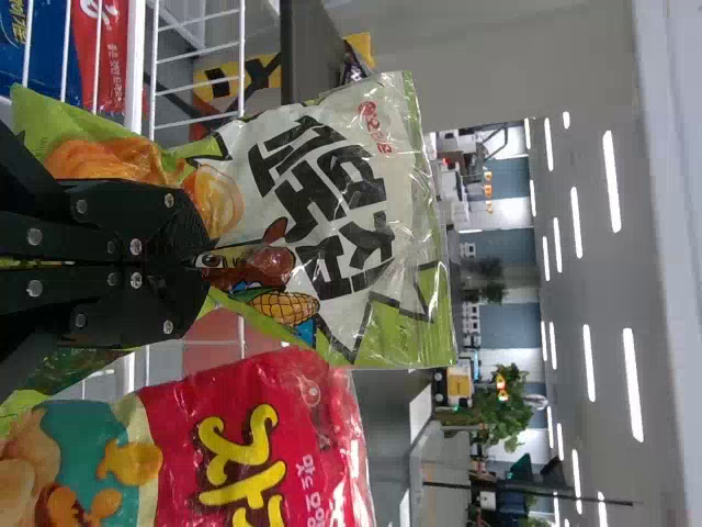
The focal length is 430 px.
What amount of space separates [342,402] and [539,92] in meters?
1.981

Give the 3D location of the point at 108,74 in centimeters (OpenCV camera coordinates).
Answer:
(-19.3, -14.6, 33.4)

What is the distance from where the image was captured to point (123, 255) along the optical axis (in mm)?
125

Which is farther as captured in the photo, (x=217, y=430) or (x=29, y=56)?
(x=29, y=56)

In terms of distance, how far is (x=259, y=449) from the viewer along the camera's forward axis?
0.227 meters

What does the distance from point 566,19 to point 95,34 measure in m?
1.581

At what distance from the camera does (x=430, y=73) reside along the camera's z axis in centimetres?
175.3

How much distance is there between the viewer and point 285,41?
3.637 feet

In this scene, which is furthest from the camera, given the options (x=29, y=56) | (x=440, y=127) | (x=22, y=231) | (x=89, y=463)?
(x=440, y=127)

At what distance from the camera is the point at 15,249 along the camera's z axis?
93mm

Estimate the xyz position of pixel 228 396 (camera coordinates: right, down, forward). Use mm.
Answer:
(-70, 75, 238)

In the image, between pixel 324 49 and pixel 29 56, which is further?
pixel 324 49

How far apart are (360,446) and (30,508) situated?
6.56 inches

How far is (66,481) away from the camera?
194 millimetres

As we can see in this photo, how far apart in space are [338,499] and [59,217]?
20.5cm

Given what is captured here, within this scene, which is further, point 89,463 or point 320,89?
point 320,89

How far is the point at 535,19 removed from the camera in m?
1.449

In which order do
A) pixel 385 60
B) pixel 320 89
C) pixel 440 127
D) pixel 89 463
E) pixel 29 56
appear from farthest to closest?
1. pixel 440 127
2. pixel 385 60
3. pixel 320 89
4. pixel 29 56
5. pixel 89 463

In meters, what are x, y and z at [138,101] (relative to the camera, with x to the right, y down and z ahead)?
(-0.171, -0.126, 0.337)

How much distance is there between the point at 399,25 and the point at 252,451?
5.525 feet

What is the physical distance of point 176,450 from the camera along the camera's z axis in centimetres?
21.7

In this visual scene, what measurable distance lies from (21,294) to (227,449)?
6.23 inches

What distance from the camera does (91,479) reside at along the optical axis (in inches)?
7.72
